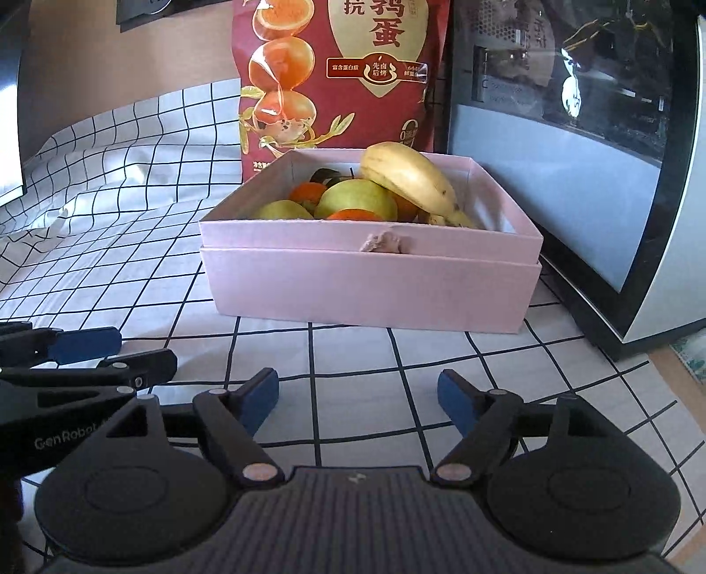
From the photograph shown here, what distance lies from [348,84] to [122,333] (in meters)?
0.331

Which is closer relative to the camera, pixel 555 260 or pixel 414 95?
pixel 555 260

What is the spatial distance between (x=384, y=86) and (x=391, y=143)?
0.519 feet

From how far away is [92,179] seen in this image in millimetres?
367

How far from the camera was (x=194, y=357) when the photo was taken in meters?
0.176

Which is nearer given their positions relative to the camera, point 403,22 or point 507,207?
point 507,207

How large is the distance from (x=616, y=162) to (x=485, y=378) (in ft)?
0.508

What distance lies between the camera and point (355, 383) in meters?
0.165

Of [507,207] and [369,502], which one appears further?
[507,207]

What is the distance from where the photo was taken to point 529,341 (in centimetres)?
18.6

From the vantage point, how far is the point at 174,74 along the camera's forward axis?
14.07 inches

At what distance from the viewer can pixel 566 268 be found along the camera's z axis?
202 mm

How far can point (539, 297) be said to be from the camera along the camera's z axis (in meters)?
0.223

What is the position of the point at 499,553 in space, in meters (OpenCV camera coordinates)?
(0.021, 0.038, 0.035)

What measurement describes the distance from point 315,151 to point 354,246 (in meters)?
0.199

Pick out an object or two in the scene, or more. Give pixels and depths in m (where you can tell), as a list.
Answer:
- glass-sided computer case (587, 154)
- banana (410, 177): 0.199 m
- pink box (366, 286): 0.184 m
- tall red snack bag (339, 74): 0.308 m

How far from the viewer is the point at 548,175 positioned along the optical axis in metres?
0.215

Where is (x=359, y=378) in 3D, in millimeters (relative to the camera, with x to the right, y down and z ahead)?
(1, 41, 168)
